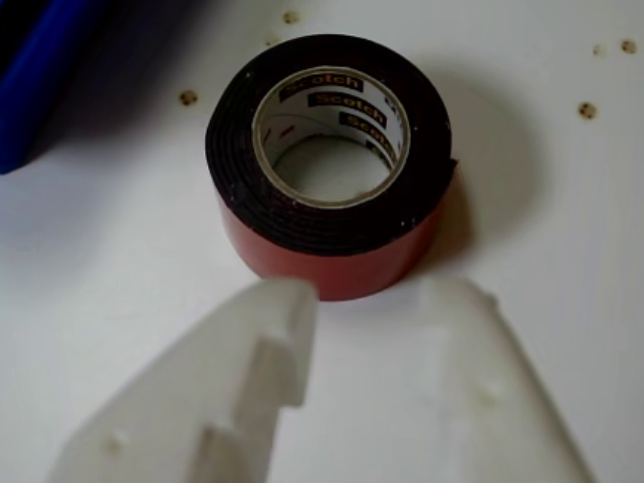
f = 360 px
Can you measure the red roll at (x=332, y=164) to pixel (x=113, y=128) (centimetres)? About 14.0 centimetres
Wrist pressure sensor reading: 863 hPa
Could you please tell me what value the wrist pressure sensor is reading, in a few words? 863 hPa
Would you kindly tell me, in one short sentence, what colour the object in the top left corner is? The object in the top left corner is blue.
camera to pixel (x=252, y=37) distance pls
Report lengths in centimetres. About 24.0 centimetres
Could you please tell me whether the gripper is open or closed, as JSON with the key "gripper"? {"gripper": "open"}
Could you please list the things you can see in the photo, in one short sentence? I can see a roll of tape, a blue object at the edge, and two gripper fingers above a pale surface with small holes.
